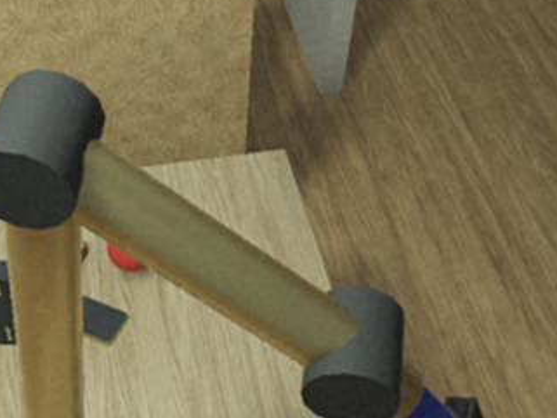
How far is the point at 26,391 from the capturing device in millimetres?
990

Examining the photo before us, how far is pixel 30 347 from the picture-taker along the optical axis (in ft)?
3.00

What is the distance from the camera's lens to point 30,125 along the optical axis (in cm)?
70.9

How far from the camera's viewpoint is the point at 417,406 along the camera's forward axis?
2.979 ft

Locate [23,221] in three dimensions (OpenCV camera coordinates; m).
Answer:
(-0.202, 0.010, 0.746)

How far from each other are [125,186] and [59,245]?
95 mm

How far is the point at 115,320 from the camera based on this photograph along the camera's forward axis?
152.4 cm

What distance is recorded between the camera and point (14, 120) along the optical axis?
2.335ft

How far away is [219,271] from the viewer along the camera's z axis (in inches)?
31.00

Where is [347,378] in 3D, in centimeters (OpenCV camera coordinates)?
(5.9, 14.6, 82.4)

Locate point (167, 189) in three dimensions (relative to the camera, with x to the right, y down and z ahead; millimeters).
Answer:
(-92, -16, 783)

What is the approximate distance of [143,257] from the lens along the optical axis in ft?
2.55

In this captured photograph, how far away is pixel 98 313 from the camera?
60.23 inches
